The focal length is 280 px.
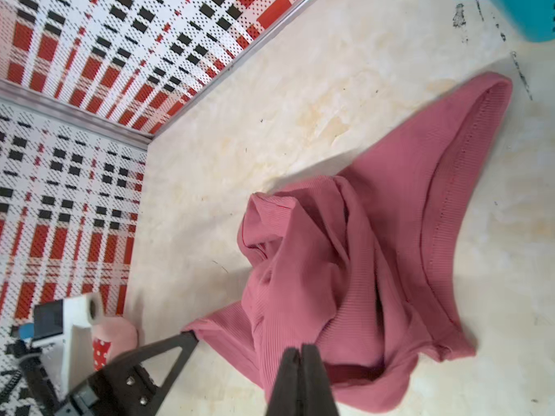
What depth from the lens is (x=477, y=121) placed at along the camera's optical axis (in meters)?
0.207

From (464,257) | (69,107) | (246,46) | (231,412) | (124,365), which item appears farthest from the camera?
(69,107)

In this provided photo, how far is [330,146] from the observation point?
31.6cm

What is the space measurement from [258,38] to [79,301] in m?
0.458

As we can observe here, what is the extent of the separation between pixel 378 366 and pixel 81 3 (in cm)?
63.0

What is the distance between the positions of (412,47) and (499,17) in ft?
0.230

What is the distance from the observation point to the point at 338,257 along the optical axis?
227 millimetres

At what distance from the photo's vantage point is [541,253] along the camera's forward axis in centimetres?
16.6

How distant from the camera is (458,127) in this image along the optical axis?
0.213m

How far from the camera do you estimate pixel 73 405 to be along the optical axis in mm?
239

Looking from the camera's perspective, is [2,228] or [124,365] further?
[2,228]

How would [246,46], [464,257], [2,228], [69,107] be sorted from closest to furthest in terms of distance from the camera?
[464,257]
[246,46]
[2,228]
[69,107]

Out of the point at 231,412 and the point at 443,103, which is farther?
the point at 231,412

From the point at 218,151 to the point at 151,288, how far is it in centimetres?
29.9

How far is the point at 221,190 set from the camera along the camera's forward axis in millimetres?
469

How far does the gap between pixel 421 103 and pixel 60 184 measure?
2.591 ft

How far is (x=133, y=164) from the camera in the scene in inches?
32.52

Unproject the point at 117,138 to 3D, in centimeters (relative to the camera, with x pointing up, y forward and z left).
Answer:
(17.5, 78.7, 42.9)

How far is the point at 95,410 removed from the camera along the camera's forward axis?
0.243m

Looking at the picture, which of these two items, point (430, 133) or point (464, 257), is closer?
point (464, 257)

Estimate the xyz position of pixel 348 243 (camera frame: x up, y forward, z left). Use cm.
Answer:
(-2.8, 22.4, -6.0)

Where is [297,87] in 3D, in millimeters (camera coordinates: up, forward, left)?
(156, 386, -29)

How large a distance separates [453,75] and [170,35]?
0.487m
